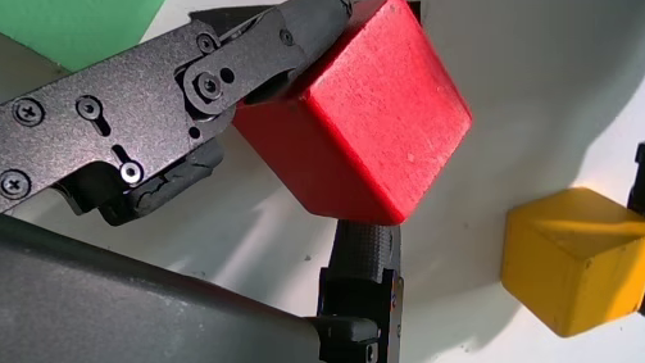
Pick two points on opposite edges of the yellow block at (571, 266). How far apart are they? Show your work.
True span: about 7.0 cm
Opposite edges: (552, 329), (595, 193)
Span in the image = sqrt((595 - 552)^2 + (329 - 193)^2) = 143 px
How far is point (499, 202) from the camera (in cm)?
24.8
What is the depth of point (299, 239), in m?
0.220
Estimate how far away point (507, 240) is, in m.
0.258
